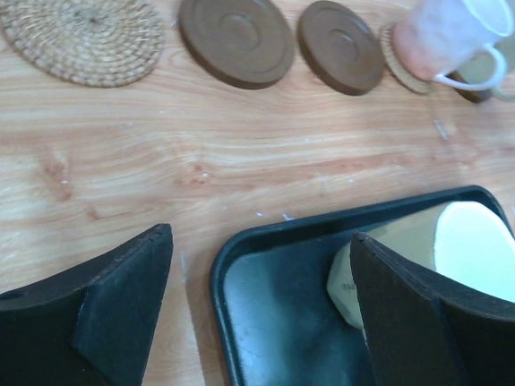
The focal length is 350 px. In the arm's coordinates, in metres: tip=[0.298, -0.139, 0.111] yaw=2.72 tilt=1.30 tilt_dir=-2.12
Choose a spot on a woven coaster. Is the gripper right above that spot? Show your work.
Woven coaster: at (80, 28)
Spot straight below the gripper: (195, 271)
Gap right in the picture ≈ -0.104 m
Gap up in the picture ≈ 0.157 m
Picture right, in the arm's axes = (cos(yaw), sin(yaw)) = (cos(2.72), sin(2.72)) = (-0.912, 0.409)
Picture up, in the arm's axes = (-sin(yaw), cos(yaw)) = (-0.409, -0.912)
Move = gap right × picture right + gap up × picture up = -0.104 × (-0.912, 0.409) + 0.157 × (-0.409, -0.912) = (0.031, -0.186) m
Target = tip + move = (0.298, -0.139) + (0.031, -0.186) = (0.329, -0.325) m
Length of the move = √(0.031² + (-0.186)²) = 0.189 m
Lined up (within 0.02 m)? 0.189 ≥ 0.02, so no
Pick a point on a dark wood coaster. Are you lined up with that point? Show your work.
Dark wood coaster: at (236, 32)
Spot straight below the gripper: (195, 271)
Gap right in the picture ≈ 0.011 m
Gap up in the picture ≈ 0.205 m
Picture right, in the arm's axes = (cos(yaw), sin(yaw)) = (cos(2.72), sin(2.72)) = (-0.912, 0.409)
Picture up, in the arm's axes = (-sin(yaw), cos(yaw)) = (-0.409, -0.912)
Move = gap right × picture right + gap up × picture up = 0.011 × (-0.912, 0.409) + 0.205 × (-0.409, -0.912) = (-0.094, -0.182) m
Target = tip + move = (0.298, -0.139) + (-0.094, -0.182) = (0.204, -0.321) m
Length of the move = √((-0.094)² + (-0.182)²) = 0.205 m
Lined up (within 0.02 m)? 0.205 ≥ 0.02, so no
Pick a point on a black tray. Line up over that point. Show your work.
Black tray: at (227, 274)
Spot straight below the gripper: (195, 271)
Gap right in the picture ≈ 0.023 m
Gap up in the picture ≈ -0.001 m
Picture right, in the arm's axes = (cos(yaw), sin(yaw)) = (cos(2.72), sin(2.72)) = (-0.912, 0.409)
Picture up, in the arm's axes = (-sin(yaw), cos(yaw)) = (-0.409, -0.912)
Move = gap right × picture right + gap up × picture up = 0.023 × (-0.912, 0.409) + (-0.001) × (-0.409, -0.912) = (-0.021, 0.010) m
Target = tip + move = (0.298, -0.139) + (-0.021, 0.010) = (0.277, -0.129) m
Length of the move = √((-0.021)² + 0.010²) = 0.023 m
Lined up before moving (within 0.02 m)? 0.023 ≥ 0.02, so no
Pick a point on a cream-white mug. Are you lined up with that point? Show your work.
Cream-white mug: at (471, 261)
Spot straight below the gripper: (195, 271)
Gap right in the picture ≈ 0.131 m
Gap up in the picture ≈ 0.003 m
Picture right, in the arm's axes = (cos(yaw), sin(yaw)) = (cos(2.72), sin(2.72)) = (-0.912, 0.409)
Picture up, in the arm's axes = (-sin(yaw), cos(yaw)) = (-0.409, -0.912)
Move = gap right × picture right + gap up × picture up = 0.131 × (-0.912, 0.409) + 0.003 × (-0.409, -0.912) = (-0.121, 0.051) m
Target = tip + move = (0.298, -0.139) + (-0.121, 0.051) = (0.177, -0.088) m
Length of the move = √((-0.121)² + 0.051²) = 0.131 m
Lined up (within 0.02 m)? 0.131 ≥ 0.02, so no
